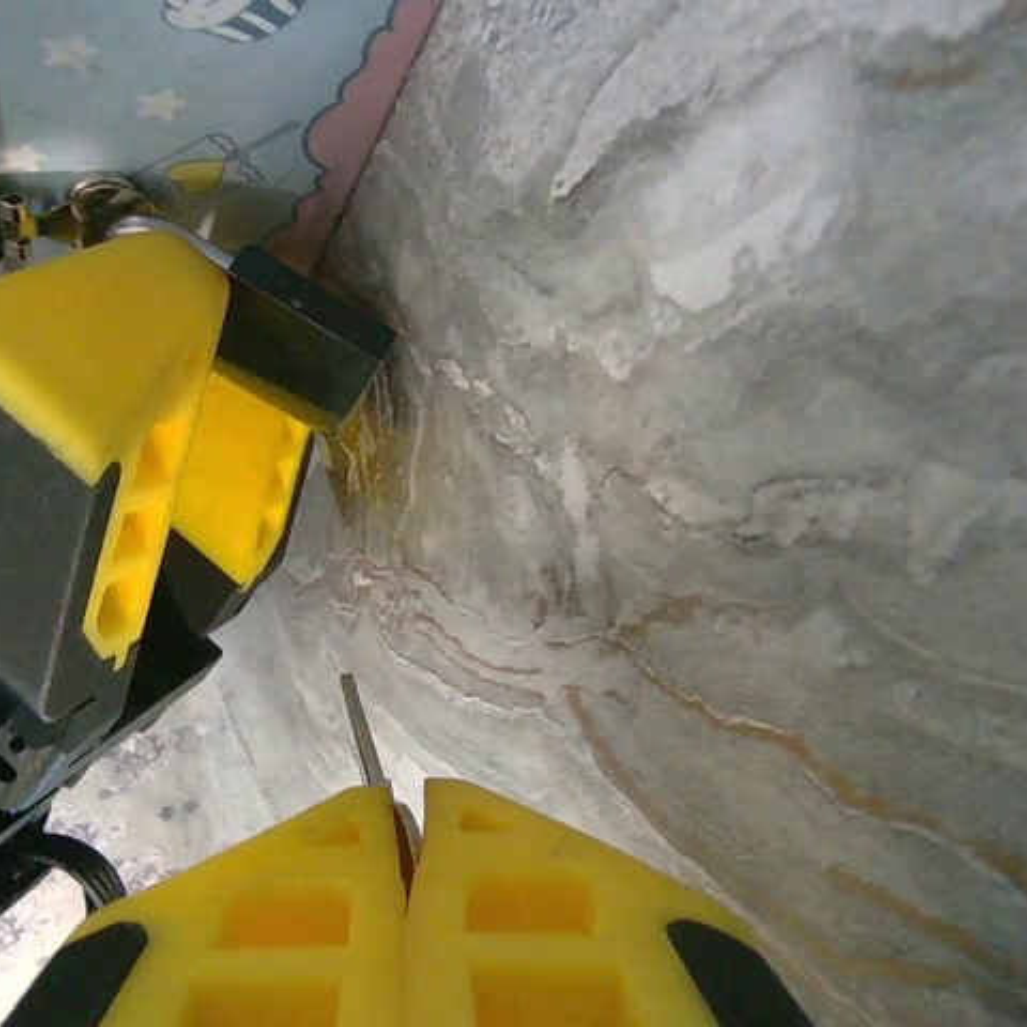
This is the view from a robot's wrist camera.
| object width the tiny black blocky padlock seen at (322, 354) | 3 centimetres |
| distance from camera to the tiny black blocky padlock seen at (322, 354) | 14 centimetres |
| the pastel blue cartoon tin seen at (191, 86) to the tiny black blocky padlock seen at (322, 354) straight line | 4 centimetres |
